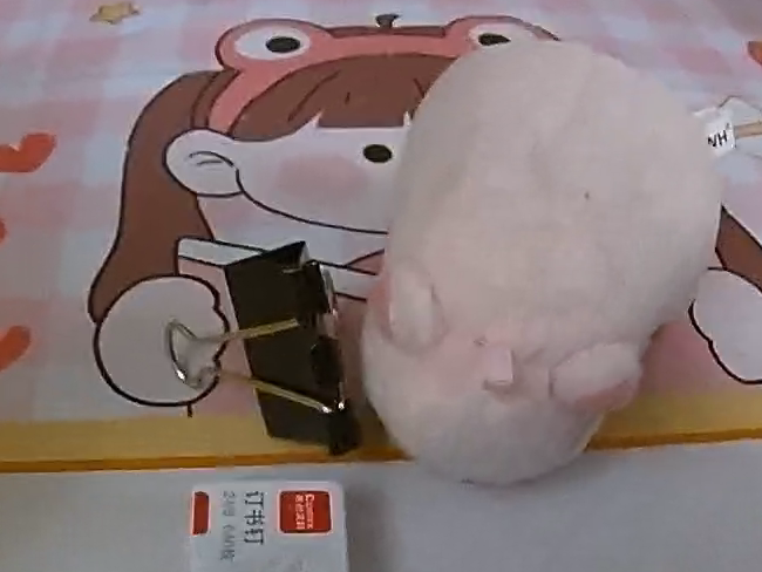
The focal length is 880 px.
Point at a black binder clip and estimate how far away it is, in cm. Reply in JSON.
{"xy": [281, 297], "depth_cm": 17.8}
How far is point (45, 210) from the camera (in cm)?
25.8
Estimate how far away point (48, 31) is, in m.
0.340
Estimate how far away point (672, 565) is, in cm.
17.7
